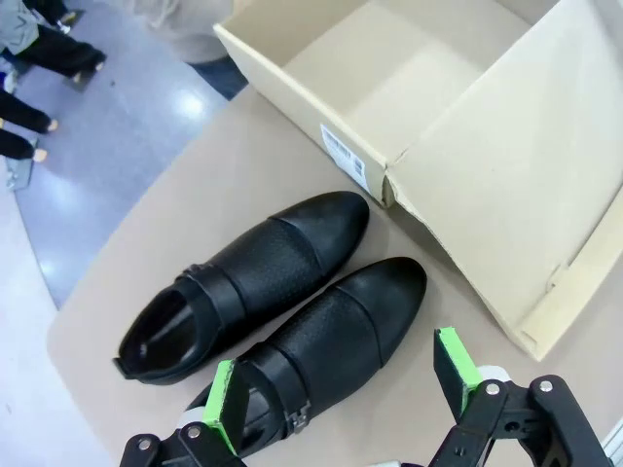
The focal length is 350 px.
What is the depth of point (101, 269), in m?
0.395
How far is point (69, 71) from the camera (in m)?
1.474
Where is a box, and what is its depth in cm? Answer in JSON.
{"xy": [389, 68], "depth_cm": 35.1}
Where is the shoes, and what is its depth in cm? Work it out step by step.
Position in the image: (270, 269)
Edges: (220, 252), (266, 322)
Size in pixels = sqrt((266 - 220)^2 + (322 - 252)^2) = 84 px
True size ≈ 7.4 cm
Distance = focal length * true size / size in pixels = 350 * 7.4 / 84 = 30.8 cm
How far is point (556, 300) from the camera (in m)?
0.287
